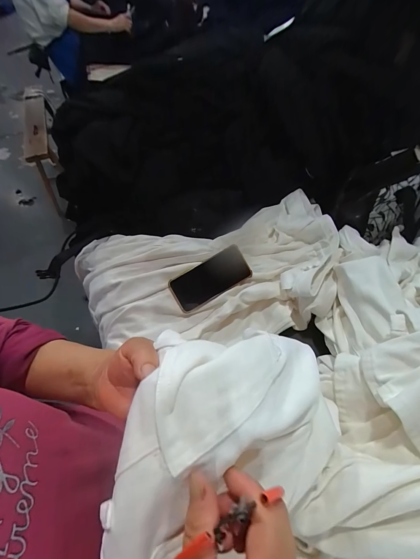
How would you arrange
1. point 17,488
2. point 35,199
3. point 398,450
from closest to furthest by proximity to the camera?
point 17,488 < point 398,450 < point 35,199

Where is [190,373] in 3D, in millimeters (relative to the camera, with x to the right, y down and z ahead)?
(-14, 70, 191)

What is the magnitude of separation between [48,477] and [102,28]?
165.8 centimetres

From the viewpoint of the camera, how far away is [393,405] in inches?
10.85

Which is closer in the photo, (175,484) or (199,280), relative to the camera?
(175,484)

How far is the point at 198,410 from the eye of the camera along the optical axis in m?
0.184

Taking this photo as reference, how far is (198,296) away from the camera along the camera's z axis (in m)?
0.549

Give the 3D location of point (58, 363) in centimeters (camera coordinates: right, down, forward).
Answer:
(-16.6, 9.2, 28.3)

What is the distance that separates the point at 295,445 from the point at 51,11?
1.897 m

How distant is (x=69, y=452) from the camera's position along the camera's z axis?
0.738 ft

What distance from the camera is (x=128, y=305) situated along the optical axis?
531mm

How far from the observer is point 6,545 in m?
0.154

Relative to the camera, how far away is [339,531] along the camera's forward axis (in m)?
0.276

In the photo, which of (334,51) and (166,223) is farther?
(166,223)

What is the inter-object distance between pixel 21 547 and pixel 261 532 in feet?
0.490

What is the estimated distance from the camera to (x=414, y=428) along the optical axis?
0.280m

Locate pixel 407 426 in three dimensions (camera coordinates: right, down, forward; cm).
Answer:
(21.6, 16.1, 28.2)

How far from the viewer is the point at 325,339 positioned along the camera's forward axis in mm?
502

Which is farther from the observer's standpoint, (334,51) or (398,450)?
(334,51)

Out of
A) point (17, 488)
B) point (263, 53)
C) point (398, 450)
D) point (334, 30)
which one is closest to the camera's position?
point (17, 488)

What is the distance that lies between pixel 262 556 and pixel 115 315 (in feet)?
1.521

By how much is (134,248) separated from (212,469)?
494mm

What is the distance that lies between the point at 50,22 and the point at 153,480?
6.232 feet
